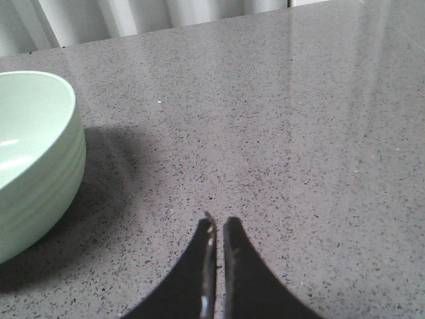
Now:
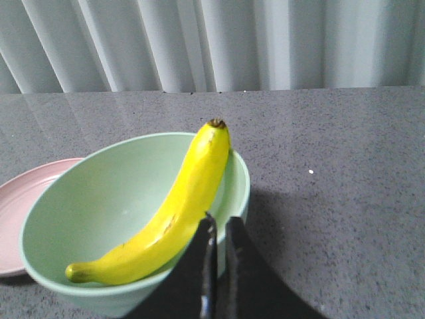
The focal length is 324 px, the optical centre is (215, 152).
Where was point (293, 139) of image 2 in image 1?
[142, 77]
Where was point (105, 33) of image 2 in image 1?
out of view
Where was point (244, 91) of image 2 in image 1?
[90, 42]
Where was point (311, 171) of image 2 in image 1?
[159, 101]
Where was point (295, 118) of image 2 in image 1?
[143, 58]
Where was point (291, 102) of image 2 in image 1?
[138, 45]
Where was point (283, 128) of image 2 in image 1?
[131, 69]
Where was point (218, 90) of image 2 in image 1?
[61, 45]
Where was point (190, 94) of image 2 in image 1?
[29, 53]
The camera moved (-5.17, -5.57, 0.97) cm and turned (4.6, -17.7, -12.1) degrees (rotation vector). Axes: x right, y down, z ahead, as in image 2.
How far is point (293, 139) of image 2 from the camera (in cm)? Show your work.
In image 1: (142, 77)
Lens distortion: small
Corrected for the turn = (142, 77) rotated by (-4.6, 17.7, 12.1) degrees = (257, 102)
Disparity in y = 102 - 139 = -37 px
Pixels from centre = 102 - 152 = -50 px
Depth = (focal length * move down - pixels from centre * move ahead) / disparity = (324 * (-5.57) - (-50) * 0.97) / (-37) = (-1804.68 - (-48.5)) / (-37) = -1756.18 / (-37) = 47.5 cm
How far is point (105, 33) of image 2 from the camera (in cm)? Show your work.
In image 1: out of view, so can't triangulate
Depth by eye ≈ 68.4 cm
